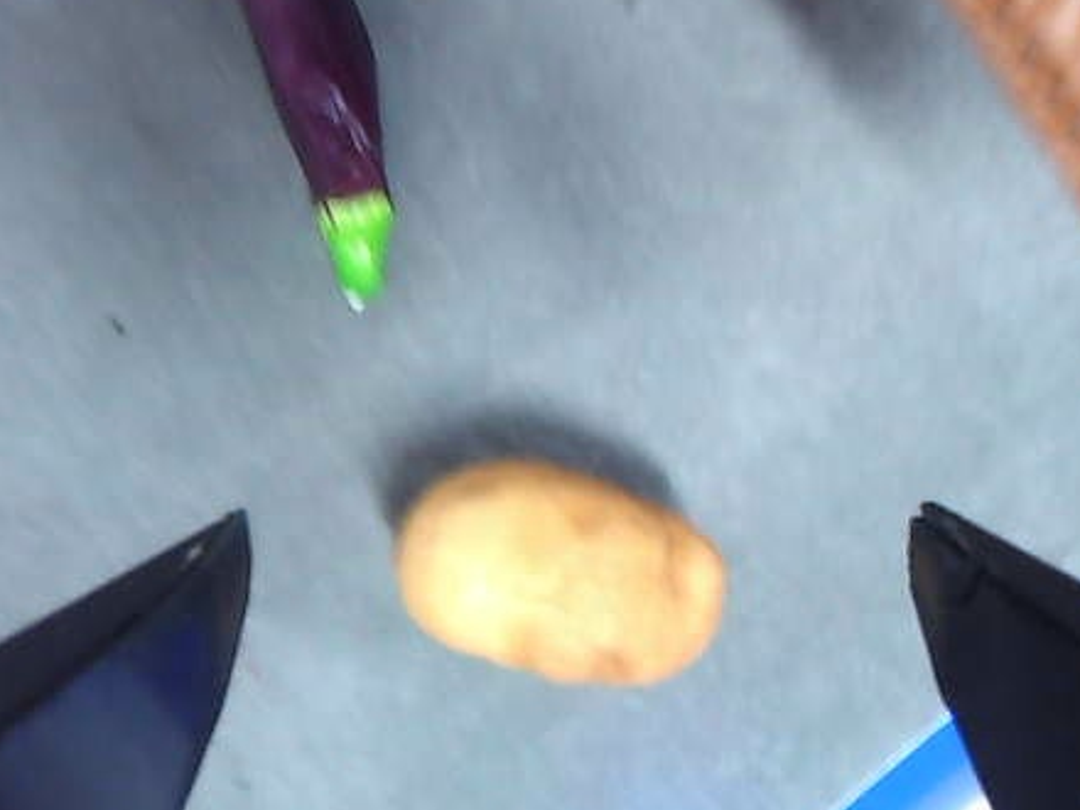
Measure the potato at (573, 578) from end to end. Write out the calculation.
Physical size: about 9.0 cm
Edges: (403, 525), (716, 624)
Apparent size = sqrt((716 - 403)^2 + (624 - 525)^2) = 328 px
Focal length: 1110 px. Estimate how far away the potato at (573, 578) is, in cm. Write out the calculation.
Depth = focal length * physical size / apparent size = 1110 * 9.0 / 328 = 30.5 cm
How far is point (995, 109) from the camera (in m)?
0.38
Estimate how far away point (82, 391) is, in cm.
33.0
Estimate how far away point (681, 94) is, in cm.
36.7
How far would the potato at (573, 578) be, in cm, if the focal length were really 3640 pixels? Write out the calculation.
Depth = focal length * physical size / apparent size = 3640 * 9.0 / 328 = 99.9 cm
